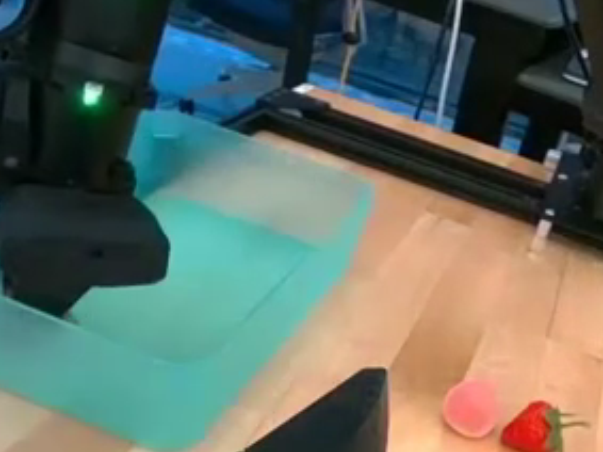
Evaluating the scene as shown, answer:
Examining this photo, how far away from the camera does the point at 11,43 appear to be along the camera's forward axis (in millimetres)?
338

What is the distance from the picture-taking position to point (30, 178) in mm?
351

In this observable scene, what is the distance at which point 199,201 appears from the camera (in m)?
0.58

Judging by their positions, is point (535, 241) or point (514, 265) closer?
point (514, 265)

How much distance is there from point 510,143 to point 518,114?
0.05m

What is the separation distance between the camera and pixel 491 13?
91.9cm

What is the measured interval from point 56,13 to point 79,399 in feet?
0.58

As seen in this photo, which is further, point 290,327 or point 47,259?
point 290,327

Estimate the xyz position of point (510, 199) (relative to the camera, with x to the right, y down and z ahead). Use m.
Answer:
(0.206, -0.028, 0.664)

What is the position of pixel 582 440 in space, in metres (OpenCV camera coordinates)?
(0.174, 0.133, 0.398)

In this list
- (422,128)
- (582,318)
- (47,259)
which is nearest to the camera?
(47,259)

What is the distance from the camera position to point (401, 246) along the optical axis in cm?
57.6

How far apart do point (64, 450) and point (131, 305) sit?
121 millimetres

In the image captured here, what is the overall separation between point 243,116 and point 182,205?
0.17 metres

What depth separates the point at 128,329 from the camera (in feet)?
1.45

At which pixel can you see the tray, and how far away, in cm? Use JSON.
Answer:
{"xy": [209, 374], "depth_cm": 34.0}

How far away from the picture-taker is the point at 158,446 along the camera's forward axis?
354mm

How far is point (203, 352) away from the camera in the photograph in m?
0.43
